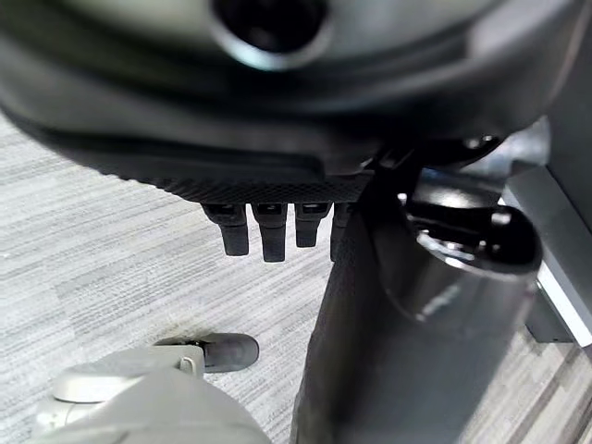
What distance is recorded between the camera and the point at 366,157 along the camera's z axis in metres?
0.062

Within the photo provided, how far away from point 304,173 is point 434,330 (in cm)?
4.5

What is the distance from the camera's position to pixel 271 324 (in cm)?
64.5

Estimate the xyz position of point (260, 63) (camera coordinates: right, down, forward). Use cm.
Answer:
(-0.8, -2.8, 4.6)

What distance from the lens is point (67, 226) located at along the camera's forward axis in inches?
21.78

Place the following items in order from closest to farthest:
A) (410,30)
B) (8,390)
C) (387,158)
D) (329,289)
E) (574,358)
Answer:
(410,30) < (387,158) < (329,289) < (8,390) < (574,358)

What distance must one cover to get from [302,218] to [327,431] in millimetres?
82

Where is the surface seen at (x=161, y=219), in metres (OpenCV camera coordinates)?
(-0.324, -0.029, 0.614)

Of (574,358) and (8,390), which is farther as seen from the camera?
(574,358)

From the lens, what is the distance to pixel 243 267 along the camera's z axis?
65.1 cm

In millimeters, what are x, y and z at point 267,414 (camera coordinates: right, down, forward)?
(-89, 389, 600)

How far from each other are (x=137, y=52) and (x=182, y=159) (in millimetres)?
22

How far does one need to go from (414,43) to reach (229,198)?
70 mm

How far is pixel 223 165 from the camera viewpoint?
65mm

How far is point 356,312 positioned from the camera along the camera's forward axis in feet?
0.221

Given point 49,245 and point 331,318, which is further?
point 49,245

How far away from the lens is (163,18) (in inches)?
1.61

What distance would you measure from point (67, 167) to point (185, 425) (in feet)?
2.105

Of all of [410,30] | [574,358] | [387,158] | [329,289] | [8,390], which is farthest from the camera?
[574,358]

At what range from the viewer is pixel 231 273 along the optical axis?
0.638m

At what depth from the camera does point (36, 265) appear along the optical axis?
523 mm

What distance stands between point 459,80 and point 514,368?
1.103 m
